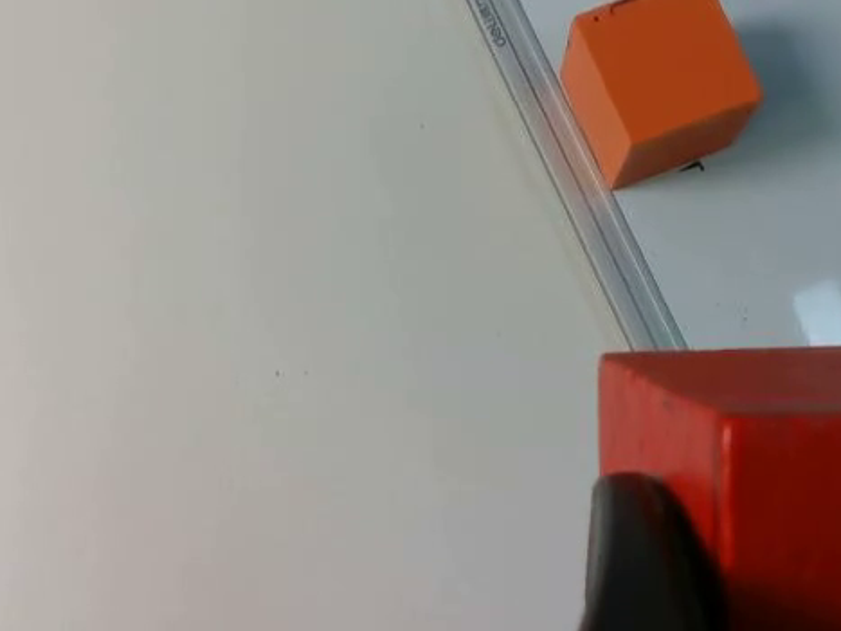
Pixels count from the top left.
[request] Grasp planning: width of the orange cube at <660, 82> (cm)? Leave out the unit.
[reply] 6.5
[request] Depth reading at the orange cube at <660, 82> (cm)? Leave out the unit.
[reply] 37.2
